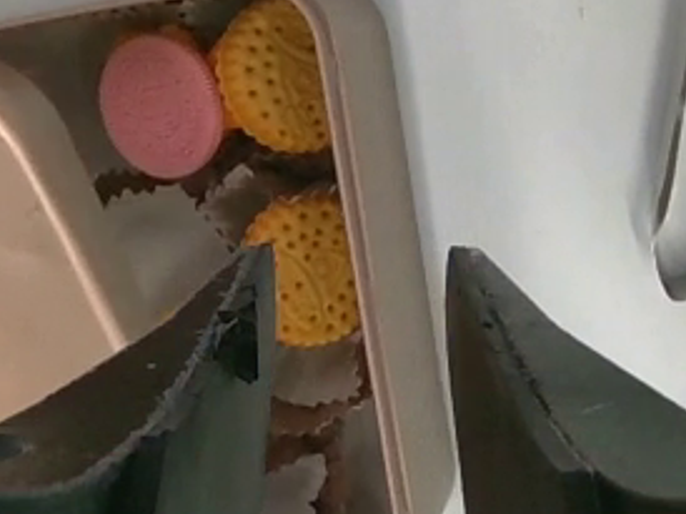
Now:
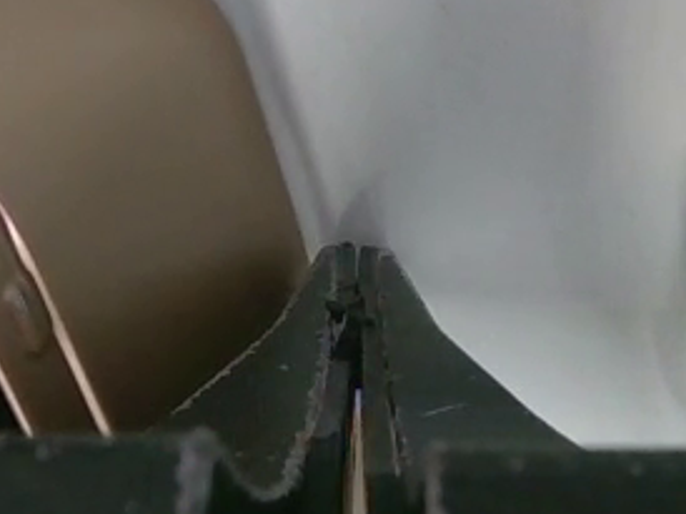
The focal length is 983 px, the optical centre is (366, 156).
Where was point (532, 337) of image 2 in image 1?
[571, 201]
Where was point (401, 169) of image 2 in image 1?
[513, 110]
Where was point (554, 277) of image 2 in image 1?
[584, 165]
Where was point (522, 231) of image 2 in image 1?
[570, 141]
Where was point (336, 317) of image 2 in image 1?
on the gripper
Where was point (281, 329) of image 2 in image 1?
on the gripper
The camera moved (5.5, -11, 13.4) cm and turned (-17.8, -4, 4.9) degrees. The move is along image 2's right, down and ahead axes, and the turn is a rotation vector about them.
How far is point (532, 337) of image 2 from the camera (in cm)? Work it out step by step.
Same point in image 1: (571, 201)
Lens distortion: small
Corrected for the turn = (571, 201) rotated by (17.8, 4, -4.9) degrees = (643, -135)
Shift in y = -135 - 337 = -472 px
Pixels from centre = -135 - 156 = -291 px
Depth = (focal length · move down - pixels from centre · move ahead) / shift = (983 · (-11) - (-291) · 13.4) / (-472) = (-10813 - (-3899.4)) / (-472) = -6913.6 / (-472) = 14.6 cm
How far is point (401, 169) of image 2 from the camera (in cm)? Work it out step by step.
Same point in image 1: (513, 110)
Lens distortion: small
Corrected for the turn = (513, 110) rotated by (17.8, 4, -4.9) degrees = (578, -231)
Shift in y = -231 - 169 = -400 px
Pixels from centre = -231 - 156 = -387 px
Depth = (focal length · move down - pixels from centre · move ahead) / shift = (983 · (-11) - (-387) · 13.4) / (-400) = (-10813 - (-5185.8)) / (-400) = -5627.2 / (-400) = 14.1 cm
